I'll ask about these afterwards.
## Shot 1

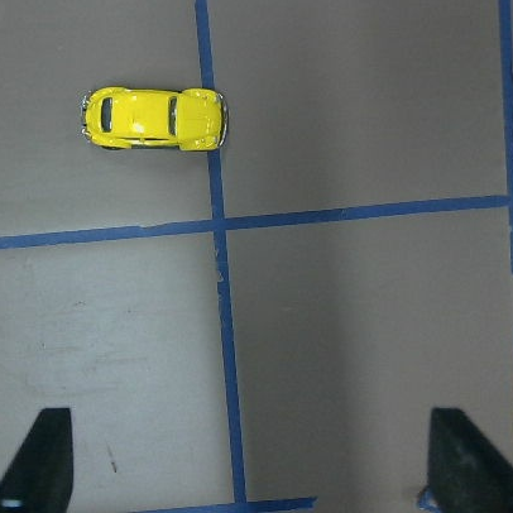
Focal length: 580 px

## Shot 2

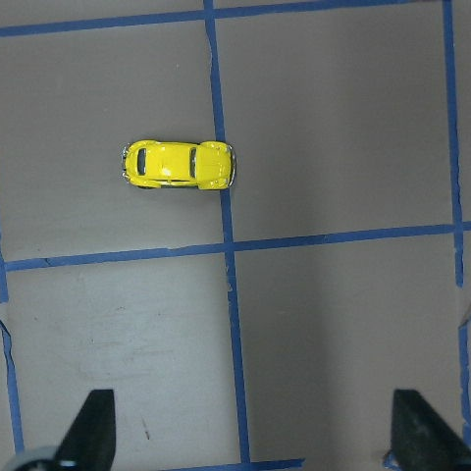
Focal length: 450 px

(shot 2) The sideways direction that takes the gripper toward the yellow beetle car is left.
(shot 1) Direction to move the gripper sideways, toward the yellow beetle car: left.
